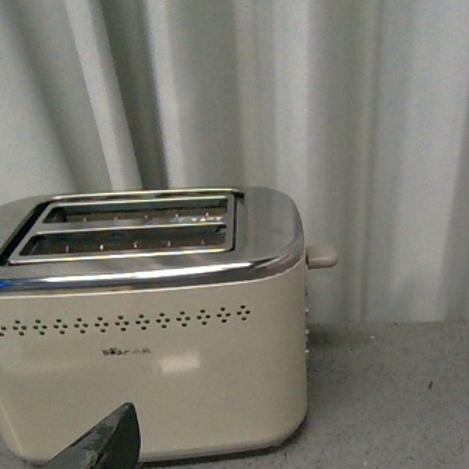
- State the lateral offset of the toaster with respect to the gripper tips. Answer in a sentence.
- The left-right offset of the toaster with respect to the end effector is 0.107 meters left.
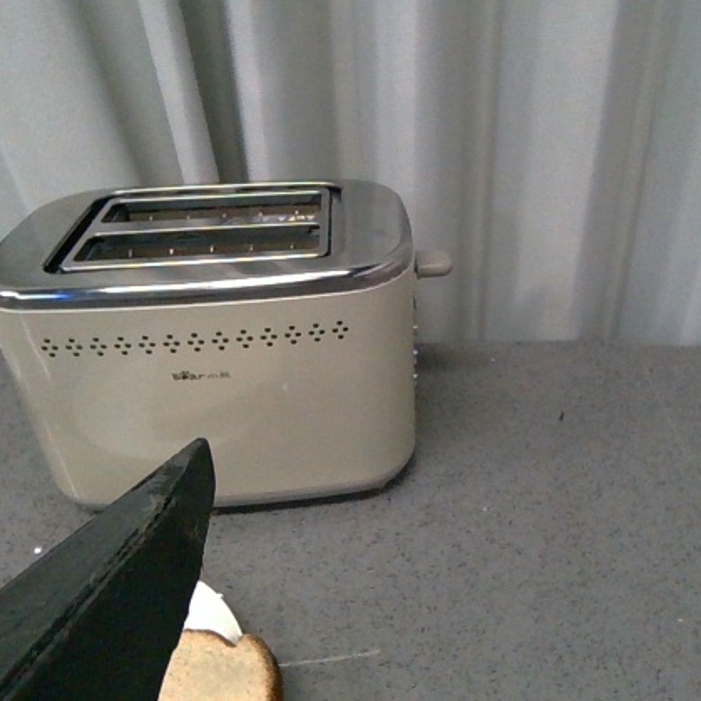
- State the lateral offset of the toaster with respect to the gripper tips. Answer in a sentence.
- The left-right offset of the toaster with respect to the end effector is 0.107 meters left.
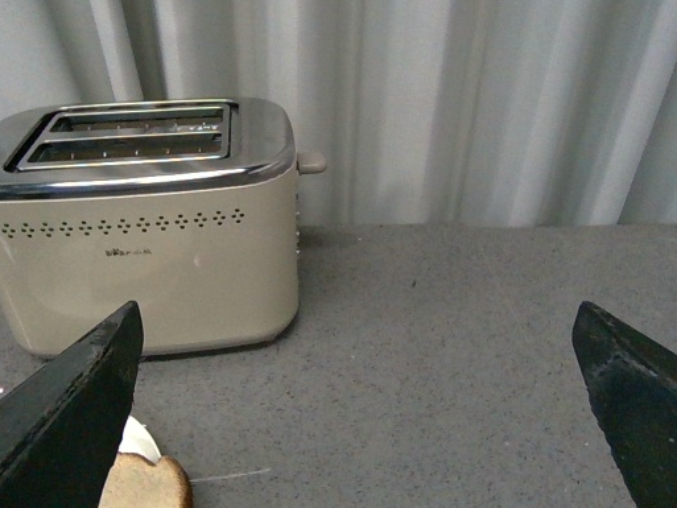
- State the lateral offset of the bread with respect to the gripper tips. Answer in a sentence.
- The left-right offset of the bread with respect to the end effector is 0.113 meters left.
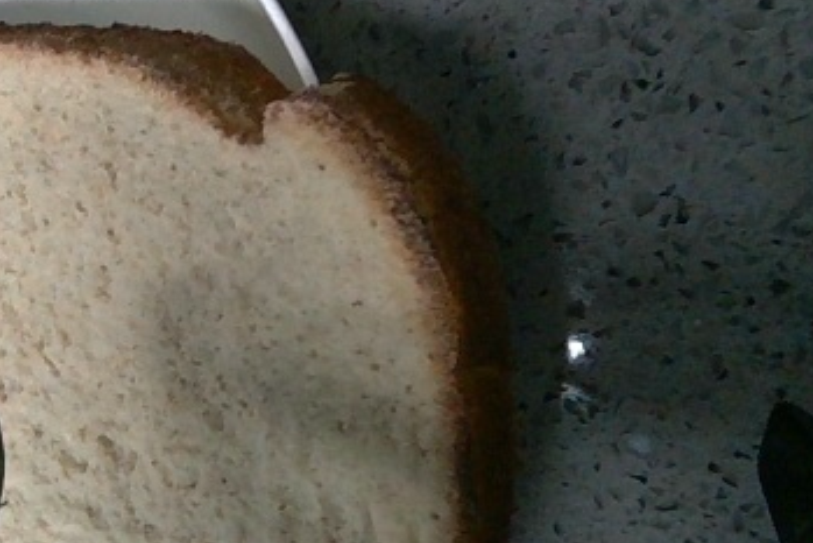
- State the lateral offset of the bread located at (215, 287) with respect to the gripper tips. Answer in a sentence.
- The left-right offset of the bread with respect to the end effector is 0.017 meters left.
